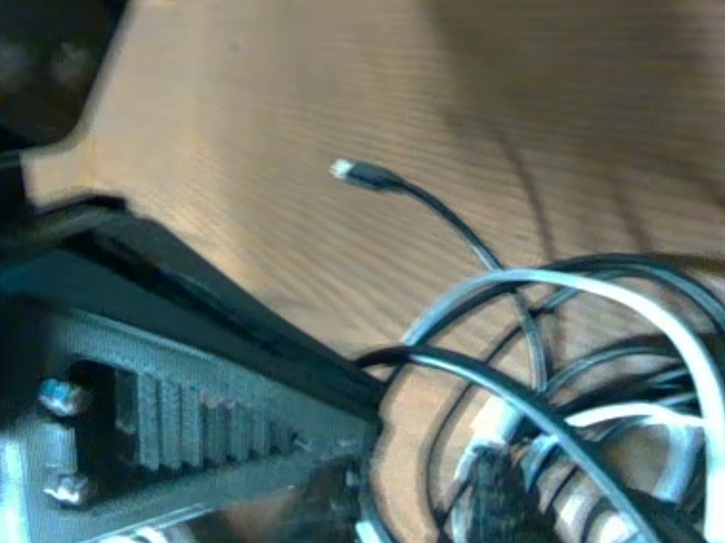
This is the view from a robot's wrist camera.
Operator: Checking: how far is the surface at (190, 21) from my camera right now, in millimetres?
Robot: about 515 millimetres
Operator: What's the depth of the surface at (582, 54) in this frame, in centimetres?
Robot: about 20.6 centimetres
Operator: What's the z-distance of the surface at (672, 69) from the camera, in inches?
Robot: about 7.1 inches
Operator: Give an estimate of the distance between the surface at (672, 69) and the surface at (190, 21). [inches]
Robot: about 17.0 inches
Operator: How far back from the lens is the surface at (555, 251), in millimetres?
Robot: about 217 millimetres
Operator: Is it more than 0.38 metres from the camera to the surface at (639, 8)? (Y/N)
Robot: N
